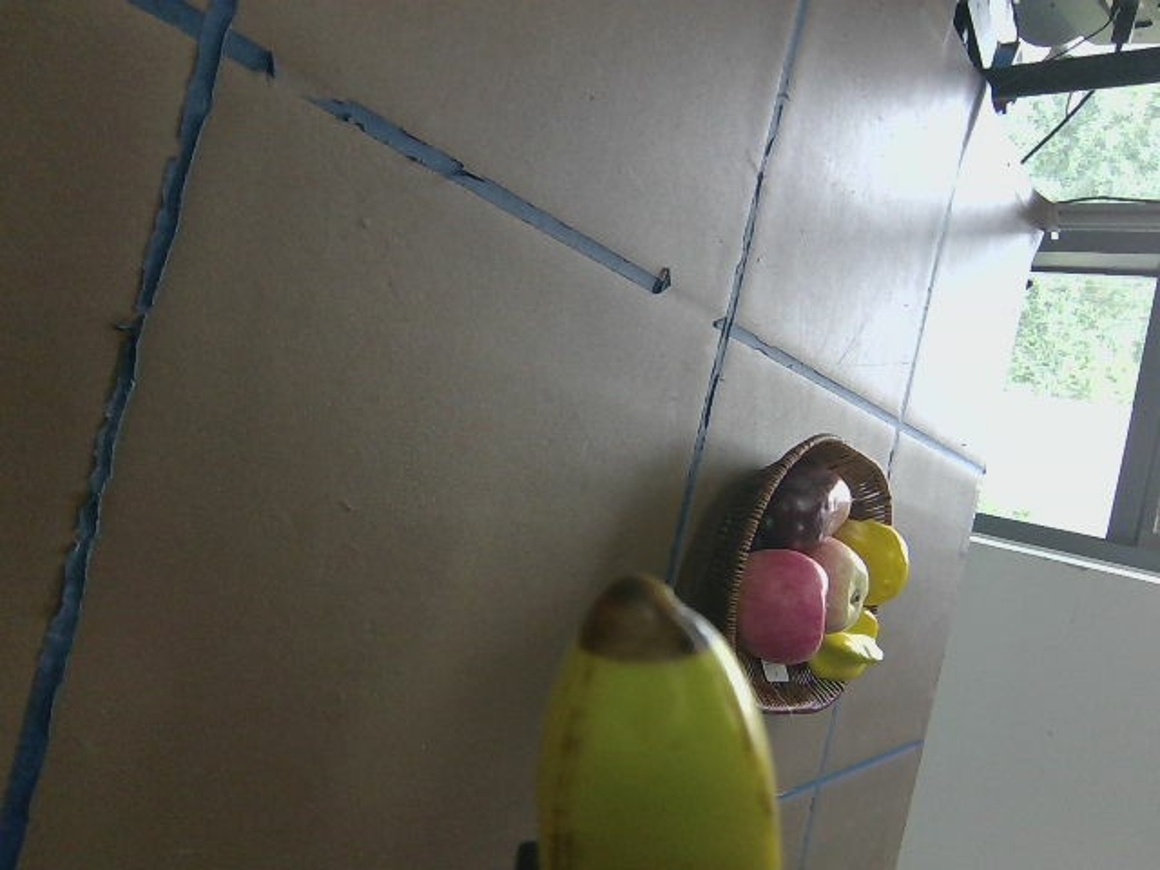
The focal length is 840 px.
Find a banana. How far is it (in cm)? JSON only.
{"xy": [655, 753], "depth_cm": 21.9}
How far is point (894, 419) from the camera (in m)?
0.899
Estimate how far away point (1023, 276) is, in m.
1.203
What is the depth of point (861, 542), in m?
0.745
